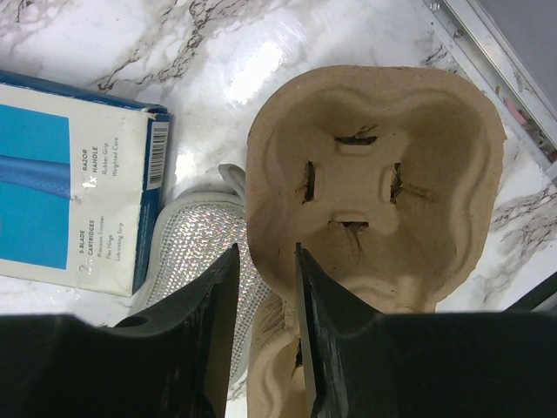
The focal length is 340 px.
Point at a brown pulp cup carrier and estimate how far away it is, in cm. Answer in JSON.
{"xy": [374, 170], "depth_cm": 18.3}
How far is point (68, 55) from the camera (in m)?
0.197
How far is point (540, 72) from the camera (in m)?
0.226
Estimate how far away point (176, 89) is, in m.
0.204
